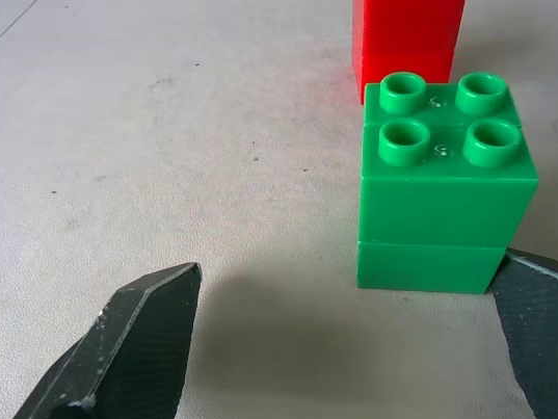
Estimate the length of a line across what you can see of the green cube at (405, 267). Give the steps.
True span: about 3.0 cm
Edge pixels: (357, 265), (495, 271)
Span in the image = sqrt((495 - 357)^2 + (271 - 265)^2) = 138 px
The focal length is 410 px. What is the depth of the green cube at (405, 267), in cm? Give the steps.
Depth = focal length * true span / span in the image = 410 * 3.0 / 138 = 8.9 cm
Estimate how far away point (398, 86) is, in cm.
8.6
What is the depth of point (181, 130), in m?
0.146
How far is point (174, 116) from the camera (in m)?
0.151
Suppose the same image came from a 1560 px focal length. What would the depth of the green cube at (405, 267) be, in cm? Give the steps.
Depth = focal length * true span / span in the image = 1560 * 3.0 / 138 = 33.9 cm
